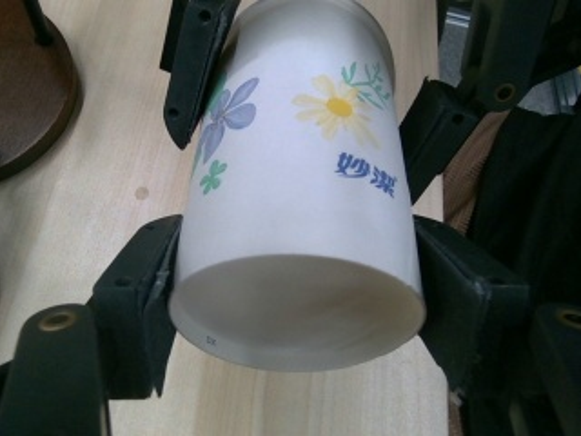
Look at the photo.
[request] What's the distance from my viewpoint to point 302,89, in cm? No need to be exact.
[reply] Maybe 8 centimeters.
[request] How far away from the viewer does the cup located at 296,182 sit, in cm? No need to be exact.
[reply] It's roughly 7 centimeters from the lens.
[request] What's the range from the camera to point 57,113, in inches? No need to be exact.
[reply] Roughly 7 inches from the viewpoint.
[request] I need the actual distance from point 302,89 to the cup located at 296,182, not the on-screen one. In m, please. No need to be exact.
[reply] It's about 0.02 meters.
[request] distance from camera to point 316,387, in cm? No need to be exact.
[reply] About 17 centimeters from the camera.
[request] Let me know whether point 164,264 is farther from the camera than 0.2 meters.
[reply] no
